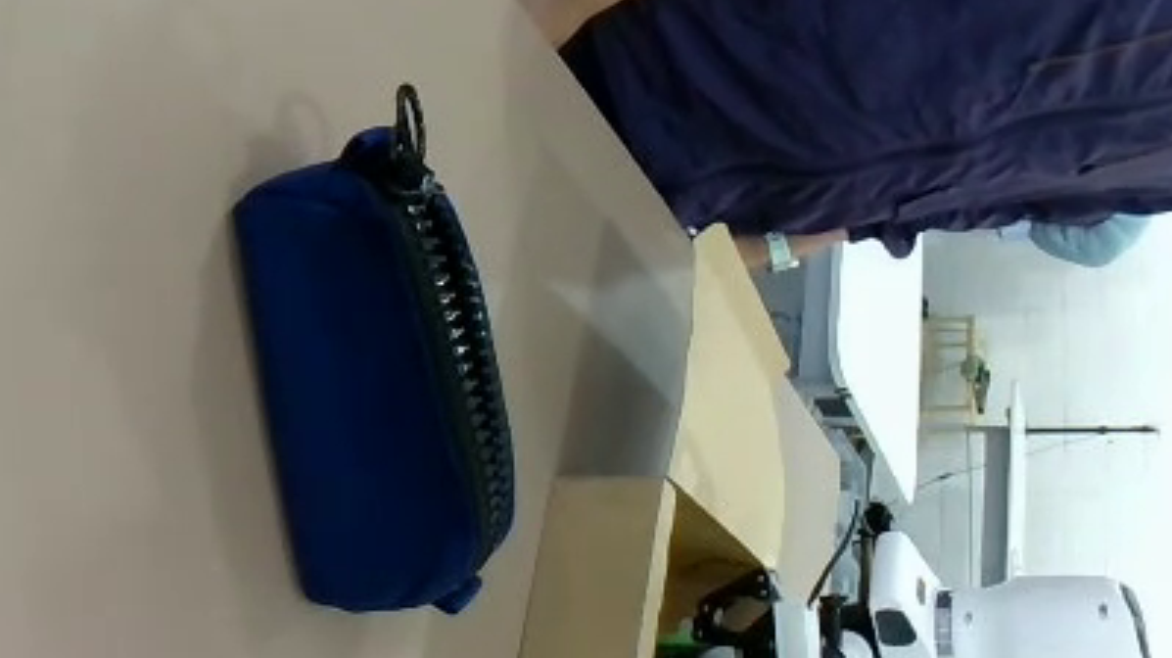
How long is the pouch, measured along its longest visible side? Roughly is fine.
around 205mm
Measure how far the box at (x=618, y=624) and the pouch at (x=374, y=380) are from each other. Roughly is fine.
around 266mm
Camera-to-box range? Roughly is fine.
around 657mm
